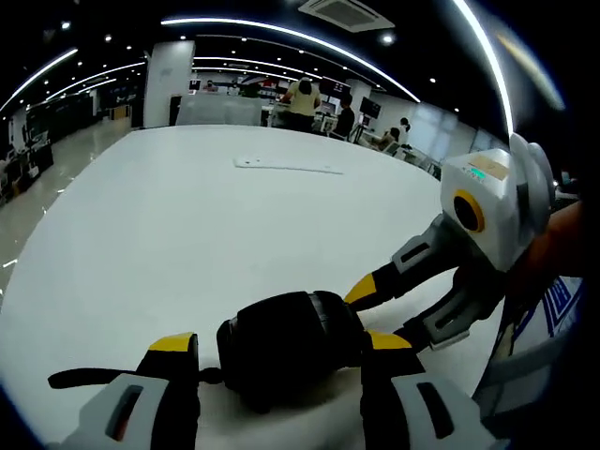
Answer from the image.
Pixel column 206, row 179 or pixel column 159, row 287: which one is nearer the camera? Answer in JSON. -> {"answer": "pixel column 159, row 287"}
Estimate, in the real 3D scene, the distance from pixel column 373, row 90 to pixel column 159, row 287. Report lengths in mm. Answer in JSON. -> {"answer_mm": 7991}
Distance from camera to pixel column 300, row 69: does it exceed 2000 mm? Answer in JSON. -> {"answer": true}
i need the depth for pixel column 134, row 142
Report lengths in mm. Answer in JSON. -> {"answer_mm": 495}
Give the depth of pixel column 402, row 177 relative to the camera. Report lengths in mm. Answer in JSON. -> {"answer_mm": 639}
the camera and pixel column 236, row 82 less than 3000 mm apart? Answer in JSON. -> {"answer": false}
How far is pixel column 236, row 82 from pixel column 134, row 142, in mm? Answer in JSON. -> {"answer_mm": 6110}
